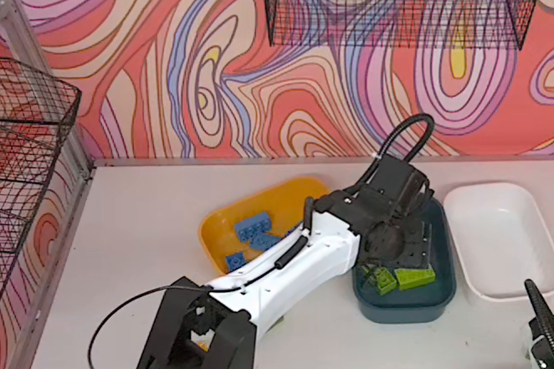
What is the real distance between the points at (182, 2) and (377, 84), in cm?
37.4
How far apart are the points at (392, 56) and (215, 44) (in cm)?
31.9
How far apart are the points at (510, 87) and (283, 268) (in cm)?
74.9
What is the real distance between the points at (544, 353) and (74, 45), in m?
0.93
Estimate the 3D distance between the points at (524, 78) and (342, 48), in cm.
34.8
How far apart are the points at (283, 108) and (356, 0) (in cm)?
25.7
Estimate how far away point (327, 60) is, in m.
1.13
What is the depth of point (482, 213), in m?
1.14
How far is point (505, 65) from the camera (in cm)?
113.7
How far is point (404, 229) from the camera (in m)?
0.86
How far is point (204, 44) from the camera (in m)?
1.09
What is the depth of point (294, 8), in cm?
104.8
